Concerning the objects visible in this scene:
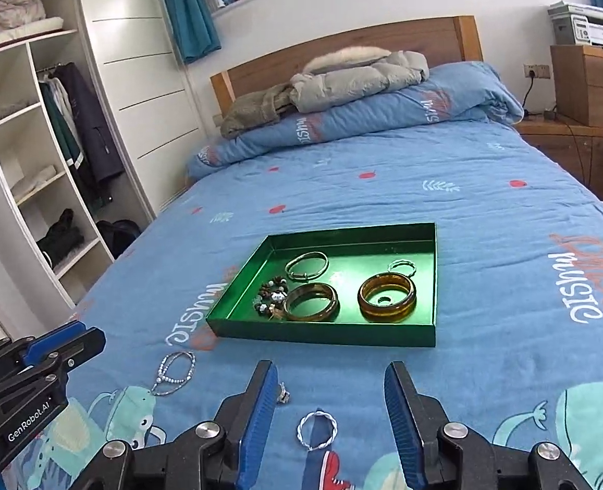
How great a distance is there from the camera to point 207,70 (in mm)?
1838

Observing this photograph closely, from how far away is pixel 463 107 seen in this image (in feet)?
3.662

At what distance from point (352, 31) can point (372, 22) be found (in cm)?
13.0

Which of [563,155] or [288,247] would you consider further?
[563,155]

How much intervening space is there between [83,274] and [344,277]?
1684mm

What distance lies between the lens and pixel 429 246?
46.6cm

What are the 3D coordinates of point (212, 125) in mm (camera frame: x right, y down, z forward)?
(-619, -831, 2053)

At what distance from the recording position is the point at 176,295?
0.582m

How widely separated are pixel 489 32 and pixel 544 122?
610 millimetres

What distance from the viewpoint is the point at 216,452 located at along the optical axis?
2.65 inches

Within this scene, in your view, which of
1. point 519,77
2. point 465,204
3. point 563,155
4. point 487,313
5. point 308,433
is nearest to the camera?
point 308,433

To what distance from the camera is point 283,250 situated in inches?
23.01

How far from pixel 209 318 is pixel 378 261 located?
0.259 m

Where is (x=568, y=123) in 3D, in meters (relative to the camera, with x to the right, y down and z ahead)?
(1.290, -0.670, 1.105)

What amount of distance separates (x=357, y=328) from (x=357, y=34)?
5.579 feet

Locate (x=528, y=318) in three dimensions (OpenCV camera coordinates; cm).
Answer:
(25.5, 7.7, 28.9)

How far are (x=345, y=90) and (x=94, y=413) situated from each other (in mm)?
1338

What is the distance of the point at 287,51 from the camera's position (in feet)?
5.309

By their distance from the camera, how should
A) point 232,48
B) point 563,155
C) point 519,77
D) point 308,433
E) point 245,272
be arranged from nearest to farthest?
point 308,433 → point 245,272 → point 563,155 → point 519,77 → point 232,48

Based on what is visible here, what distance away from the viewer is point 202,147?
157.2 cm

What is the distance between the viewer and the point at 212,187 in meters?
1.260

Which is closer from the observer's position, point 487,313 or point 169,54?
point 487,313

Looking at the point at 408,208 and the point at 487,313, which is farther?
the point at 408,208
